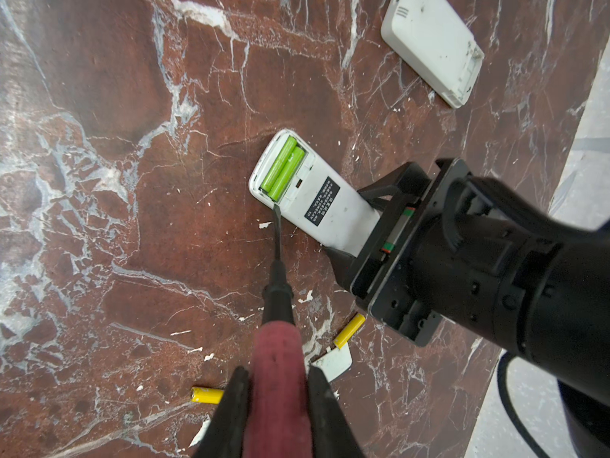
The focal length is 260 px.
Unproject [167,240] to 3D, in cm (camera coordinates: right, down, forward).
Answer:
(-10.1, 0.8, 17.9)

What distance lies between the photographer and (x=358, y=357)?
0.323 m

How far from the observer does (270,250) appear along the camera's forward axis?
226 mm

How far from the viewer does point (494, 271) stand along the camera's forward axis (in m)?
0.122

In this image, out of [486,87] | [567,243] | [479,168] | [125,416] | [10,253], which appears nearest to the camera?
[567,243]

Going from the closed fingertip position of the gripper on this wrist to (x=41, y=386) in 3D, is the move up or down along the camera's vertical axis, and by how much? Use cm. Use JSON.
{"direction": "down", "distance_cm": 4.9}

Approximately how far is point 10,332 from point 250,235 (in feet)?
0.543

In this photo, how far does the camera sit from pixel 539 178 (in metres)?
0.454

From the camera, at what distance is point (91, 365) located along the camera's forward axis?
0.168 metres

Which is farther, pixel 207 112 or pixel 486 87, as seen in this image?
pixel 486 87

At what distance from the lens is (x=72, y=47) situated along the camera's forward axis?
0.131m

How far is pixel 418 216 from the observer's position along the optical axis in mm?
160

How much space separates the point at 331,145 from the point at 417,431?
46.0cm

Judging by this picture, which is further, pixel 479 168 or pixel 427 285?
pixel 479 168

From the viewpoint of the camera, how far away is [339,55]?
0.726ft

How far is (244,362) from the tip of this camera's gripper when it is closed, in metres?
0.164

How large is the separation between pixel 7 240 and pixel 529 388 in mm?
757

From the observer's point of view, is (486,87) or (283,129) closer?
(283,129)

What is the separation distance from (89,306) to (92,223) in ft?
0.180

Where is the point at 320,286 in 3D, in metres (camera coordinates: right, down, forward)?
(0.014, 0.055, 0.265)

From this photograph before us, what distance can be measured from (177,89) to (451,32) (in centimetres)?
25.2

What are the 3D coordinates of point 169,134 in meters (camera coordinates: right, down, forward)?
(-0.092, -0.060, 0.165)

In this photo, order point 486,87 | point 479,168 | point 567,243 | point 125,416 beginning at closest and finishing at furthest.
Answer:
point 567,243 < point 125,416 < point 486,87 < point 479,168

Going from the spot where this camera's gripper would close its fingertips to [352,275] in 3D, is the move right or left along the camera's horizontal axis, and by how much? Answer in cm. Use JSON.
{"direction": "right", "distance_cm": 4.2}

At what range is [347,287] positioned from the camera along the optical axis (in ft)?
0.563

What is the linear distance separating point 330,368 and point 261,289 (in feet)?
0.437

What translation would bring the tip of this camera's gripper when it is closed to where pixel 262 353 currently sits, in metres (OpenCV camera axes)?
(-0.003, -0.008, 0.001)
